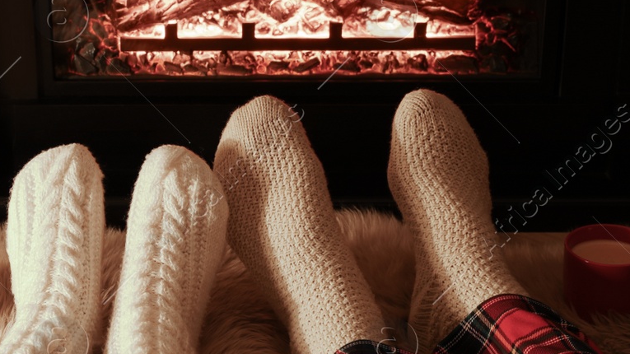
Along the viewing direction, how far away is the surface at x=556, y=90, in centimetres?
roughly 176 centimetres

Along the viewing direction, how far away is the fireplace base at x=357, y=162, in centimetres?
roughly 179 centimetres

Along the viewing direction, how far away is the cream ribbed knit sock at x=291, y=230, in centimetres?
roughly 144 centimetres

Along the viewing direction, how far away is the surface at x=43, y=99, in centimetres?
roughly 178 centimetres

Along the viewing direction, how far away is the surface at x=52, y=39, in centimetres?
roughly 177 centimetres

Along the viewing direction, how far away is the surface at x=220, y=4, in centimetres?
roughly 179 centimetres

